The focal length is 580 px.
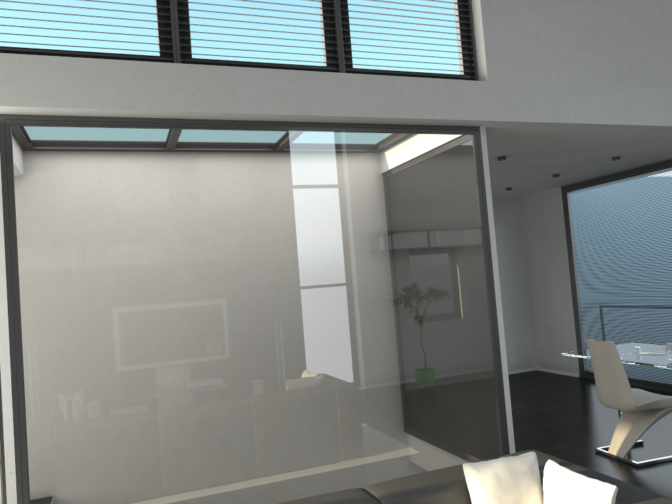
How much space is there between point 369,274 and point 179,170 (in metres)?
1.44

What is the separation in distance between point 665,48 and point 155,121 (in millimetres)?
4322

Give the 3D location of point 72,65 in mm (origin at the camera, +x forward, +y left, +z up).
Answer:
(3341, 1513, 1068)

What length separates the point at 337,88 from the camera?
12.8 ft

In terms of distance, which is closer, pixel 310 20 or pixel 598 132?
pixel 310 20

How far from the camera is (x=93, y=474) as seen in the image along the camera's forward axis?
3.36 metres

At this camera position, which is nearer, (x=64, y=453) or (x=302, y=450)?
(x=64, y=453)

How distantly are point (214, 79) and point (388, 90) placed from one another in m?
1.20

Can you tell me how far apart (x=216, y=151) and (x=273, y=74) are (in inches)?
24.4

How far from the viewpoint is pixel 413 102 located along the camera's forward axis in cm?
411

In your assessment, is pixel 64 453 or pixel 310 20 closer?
pixel 64 453

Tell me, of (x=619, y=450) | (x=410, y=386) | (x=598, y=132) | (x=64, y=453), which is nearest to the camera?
(x=64, y=453)

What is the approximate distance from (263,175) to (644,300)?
5474mm

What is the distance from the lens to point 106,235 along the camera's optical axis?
11.4 ft

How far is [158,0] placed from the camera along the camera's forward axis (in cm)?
369

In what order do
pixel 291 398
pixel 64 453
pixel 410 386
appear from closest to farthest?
pixel 64 453 < pixel 291 398 < pixel 410 386

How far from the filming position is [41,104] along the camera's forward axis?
3.27m

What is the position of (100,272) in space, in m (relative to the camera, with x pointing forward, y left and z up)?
(3.45, 1.40, -0.12)

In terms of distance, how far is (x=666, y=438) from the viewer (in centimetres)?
511

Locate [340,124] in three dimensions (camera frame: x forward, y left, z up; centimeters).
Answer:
(406, -3, 89)

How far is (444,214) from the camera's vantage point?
431 cm

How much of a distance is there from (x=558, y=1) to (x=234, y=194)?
3.06 metres

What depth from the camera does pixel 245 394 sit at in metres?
3.70
